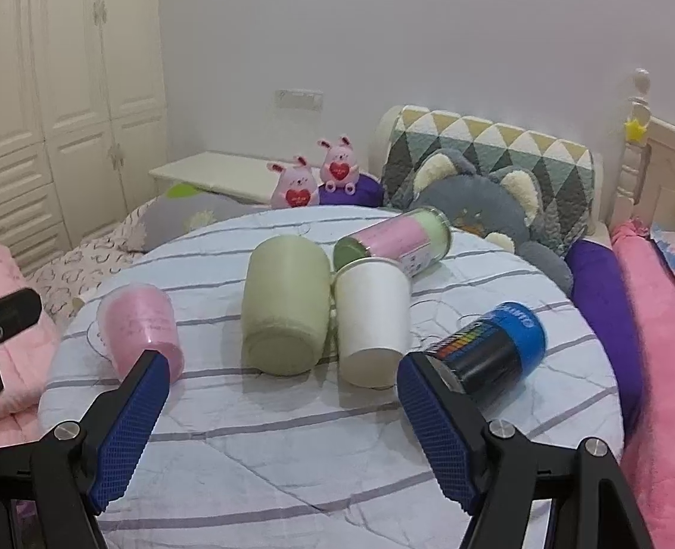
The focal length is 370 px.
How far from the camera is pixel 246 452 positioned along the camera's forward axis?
0.223 metres

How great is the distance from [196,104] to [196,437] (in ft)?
6.286

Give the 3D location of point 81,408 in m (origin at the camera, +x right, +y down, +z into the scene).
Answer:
(-0.198, 0.110, 0.227)

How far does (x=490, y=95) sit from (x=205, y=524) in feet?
4.237

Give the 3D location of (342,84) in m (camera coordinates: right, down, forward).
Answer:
(0.038, -0.734, 1.302)

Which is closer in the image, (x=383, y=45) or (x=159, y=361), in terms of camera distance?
(x=159, y=361)

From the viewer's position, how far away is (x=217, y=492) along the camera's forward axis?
194 mm

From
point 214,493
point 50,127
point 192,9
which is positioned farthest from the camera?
point 192,9

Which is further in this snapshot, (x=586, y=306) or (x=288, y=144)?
(x=288, y=144)

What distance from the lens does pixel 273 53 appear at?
1.365 m

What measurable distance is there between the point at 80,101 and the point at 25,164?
43.2 centimetres

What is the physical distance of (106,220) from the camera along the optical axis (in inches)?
68.46

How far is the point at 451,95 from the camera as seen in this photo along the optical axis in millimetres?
1119

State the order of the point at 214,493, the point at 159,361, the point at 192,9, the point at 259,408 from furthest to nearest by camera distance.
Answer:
the point at 192,9
the point at 259,408
the point at 214,493
the point at 159,361

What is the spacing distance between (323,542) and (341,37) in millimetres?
1470

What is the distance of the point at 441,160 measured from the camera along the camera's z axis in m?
0.989

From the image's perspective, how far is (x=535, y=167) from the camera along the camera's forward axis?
3.069 ft

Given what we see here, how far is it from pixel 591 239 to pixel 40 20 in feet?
7.713

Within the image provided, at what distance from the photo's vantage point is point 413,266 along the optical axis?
38.2 cm

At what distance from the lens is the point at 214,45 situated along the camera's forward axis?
58.32 inches

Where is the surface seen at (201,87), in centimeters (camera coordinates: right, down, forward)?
(-68.5, -97.8, 164.7)

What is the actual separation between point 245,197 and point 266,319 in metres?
1.112
